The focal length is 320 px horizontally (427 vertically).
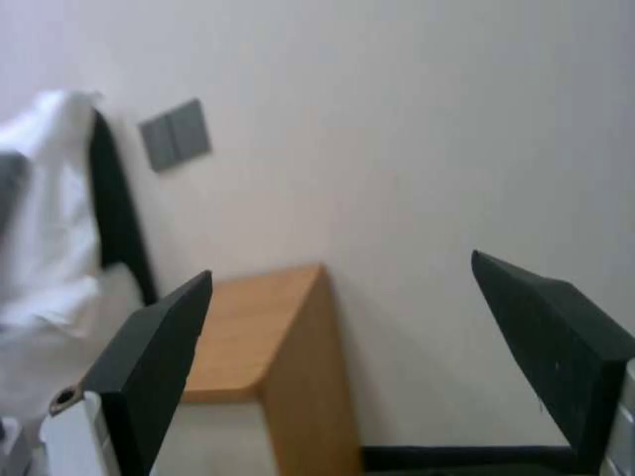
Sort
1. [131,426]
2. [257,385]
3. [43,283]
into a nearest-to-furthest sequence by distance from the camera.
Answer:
1. [131,426]
2. [257,385]
3. [43,283]

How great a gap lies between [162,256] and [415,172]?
26.22 inches

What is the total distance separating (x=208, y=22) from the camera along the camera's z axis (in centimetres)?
67.9

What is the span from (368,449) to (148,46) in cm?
90.9

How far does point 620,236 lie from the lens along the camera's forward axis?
569 millimetres

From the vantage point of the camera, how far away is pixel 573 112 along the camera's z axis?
54.5 centimetres

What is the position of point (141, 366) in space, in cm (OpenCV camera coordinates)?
(-4.4, 2.4, 8.0)

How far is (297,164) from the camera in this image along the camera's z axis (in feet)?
2.31

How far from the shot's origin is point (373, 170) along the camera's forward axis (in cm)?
66.2

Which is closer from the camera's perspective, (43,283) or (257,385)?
(257,385)

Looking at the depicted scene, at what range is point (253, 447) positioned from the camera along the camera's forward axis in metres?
0.46

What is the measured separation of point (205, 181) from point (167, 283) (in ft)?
0.86

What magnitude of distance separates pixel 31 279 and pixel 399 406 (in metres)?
0.84

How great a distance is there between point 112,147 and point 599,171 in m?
1.05

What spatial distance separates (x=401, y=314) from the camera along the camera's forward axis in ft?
2.36

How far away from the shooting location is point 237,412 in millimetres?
445

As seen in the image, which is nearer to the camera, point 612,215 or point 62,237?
point 612,215

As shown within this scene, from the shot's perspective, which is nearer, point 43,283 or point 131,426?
point 131,426

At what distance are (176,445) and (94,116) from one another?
63.3cm

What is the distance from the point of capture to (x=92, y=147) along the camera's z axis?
30.71 inches

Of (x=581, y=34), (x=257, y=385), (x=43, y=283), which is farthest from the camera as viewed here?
(x=43, y=283)

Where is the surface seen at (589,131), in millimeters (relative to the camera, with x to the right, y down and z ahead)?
(468, -142, 546)

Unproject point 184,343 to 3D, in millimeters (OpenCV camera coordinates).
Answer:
(-42, 25, 103)
